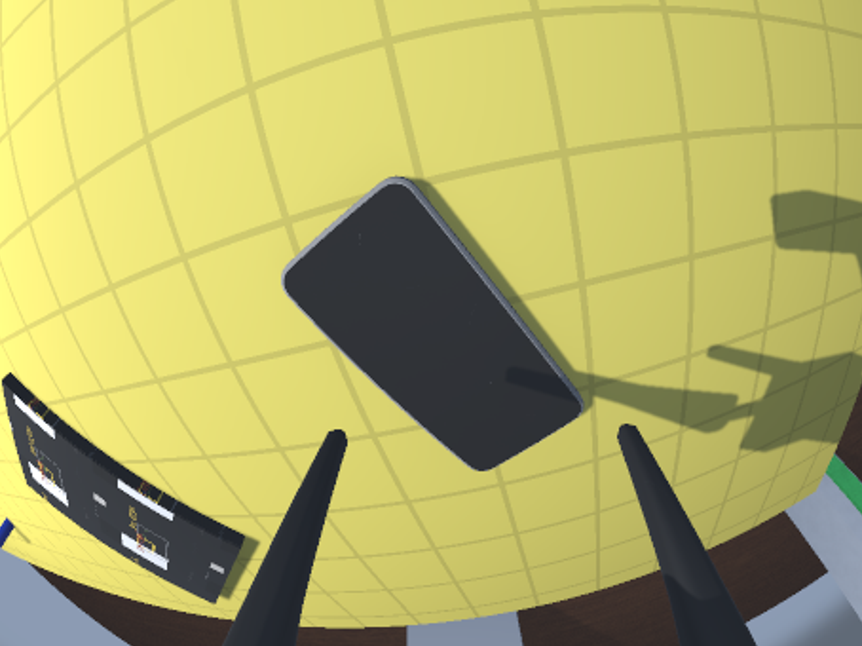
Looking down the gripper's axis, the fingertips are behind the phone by 6 centimetres.
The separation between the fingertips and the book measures 31 centimetres.
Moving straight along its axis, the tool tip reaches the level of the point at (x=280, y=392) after 6 centimetres.
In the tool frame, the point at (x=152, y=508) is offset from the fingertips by 24 centimetres to the left, 13 centimetres down and 3 centimetres forward.
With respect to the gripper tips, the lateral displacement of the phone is 2 centimetres to the left.
